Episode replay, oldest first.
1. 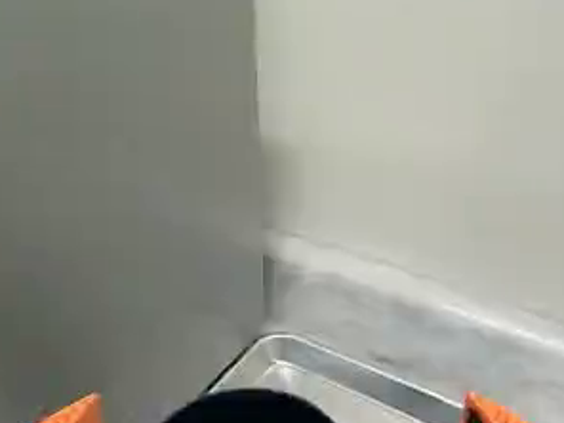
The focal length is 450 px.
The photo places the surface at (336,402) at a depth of 0.38 metres.
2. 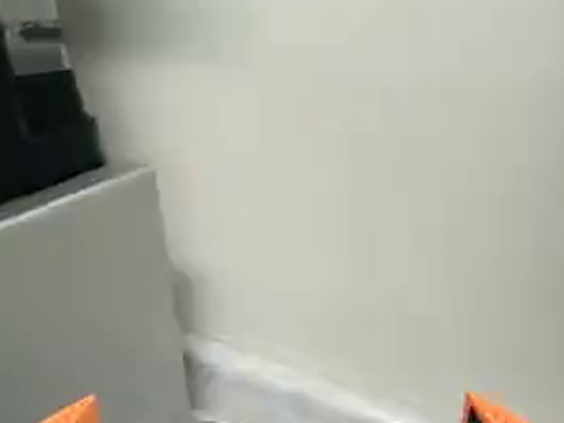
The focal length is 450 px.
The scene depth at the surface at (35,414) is 0.30 metres.
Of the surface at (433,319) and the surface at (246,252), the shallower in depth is the surface at (433,319).
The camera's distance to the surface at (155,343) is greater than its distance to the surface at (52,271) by 0.11 metres.
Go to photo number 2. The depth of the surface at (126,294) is 0.37 metres.
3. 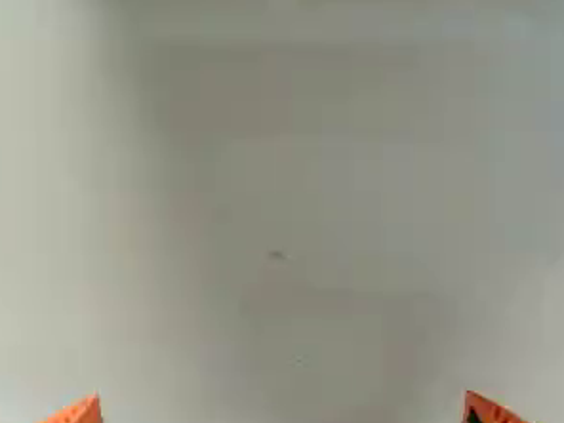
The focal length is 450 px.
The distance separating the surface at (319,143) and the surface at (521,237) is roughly 0.11 metres.
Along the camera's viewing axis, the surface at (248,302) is 0.28 metres out.
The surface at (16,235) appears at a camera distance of 0.30 metres.
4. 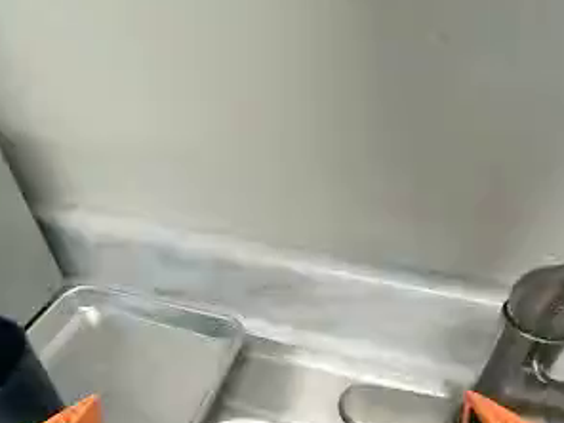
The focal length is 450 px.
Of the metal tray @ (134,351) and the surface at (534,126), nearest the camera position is the surface at (534,126).
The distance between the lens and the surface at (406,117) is 0.38 metres.
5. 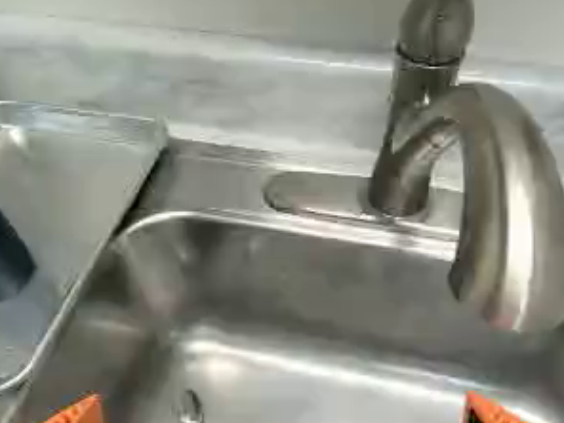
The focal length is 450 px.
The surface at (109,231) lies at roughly 0.43 metres from the camera.
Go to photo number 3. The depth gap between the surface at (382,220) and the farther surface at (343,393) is 0.05 metres.
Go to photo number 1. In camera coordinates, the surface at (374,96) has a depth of 0.36 metres.
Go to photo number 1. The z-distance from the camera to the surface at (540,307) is 0.35 metres.
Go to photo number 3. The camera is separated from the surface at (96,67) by 0.25 metres.
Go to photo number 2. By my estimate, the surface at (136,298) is 0.38 metres from the camera.
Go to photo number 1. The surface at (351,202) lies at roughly 0.40 metres from the camera.
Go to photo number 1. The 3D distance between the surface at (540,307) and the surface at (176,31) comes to 0.31 metres.
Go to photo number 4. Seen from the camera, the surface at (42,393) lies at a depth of 0.29 metres.
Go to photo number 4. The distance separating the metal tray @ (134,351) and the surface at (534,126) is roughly 0.43 metres.
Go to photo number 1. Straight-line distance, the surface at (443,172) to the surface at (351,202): 0.08 metres.
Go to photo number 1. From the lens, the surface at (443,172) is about 0.35 metres away.
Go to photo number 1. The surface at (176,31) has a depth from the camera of 0.25 metres.
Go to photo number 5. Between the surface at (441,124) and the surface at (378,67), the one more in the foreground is the surface at (441,124).
